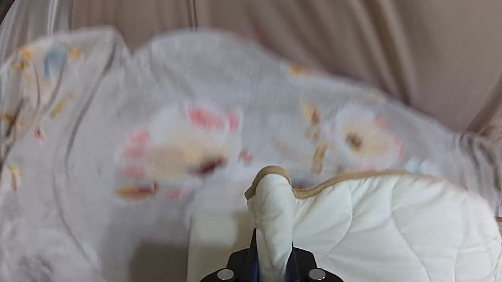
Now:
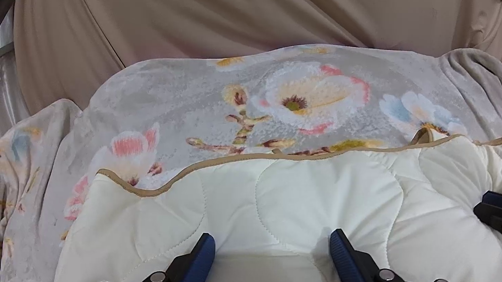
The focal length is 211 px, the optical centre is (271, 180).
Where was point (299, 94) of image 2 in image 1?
[358, 135]
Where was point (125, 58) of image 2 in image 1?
[199, 17]
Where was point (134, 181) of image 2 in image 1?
[223, 160]
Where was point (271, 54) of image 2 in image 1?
[335, 83]
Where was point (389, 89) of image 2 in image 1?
[416, 153]
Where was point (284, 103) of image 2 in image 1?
[347, 138]
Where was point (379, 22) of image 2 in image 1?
[423, 90]
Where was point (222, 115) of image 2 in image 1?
[301, 128]
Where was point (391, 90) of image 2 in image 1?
[417, 154]
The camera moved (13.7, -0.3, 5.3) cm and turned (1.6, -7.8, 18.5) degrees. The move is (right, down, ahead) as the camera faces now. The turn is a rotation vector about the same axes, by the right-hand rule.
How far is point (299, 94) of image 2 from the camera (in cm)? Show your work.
Match in image 1: (358, 135)
Lens distortion: too large to triangulate
Estimated depth ~ 29.4 cm
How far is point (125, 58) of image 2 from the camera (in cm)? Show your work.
Match in image 1: (199, 17)
Lens distortion: too large to triangulate
Estimated depth ~ 36.9 cm
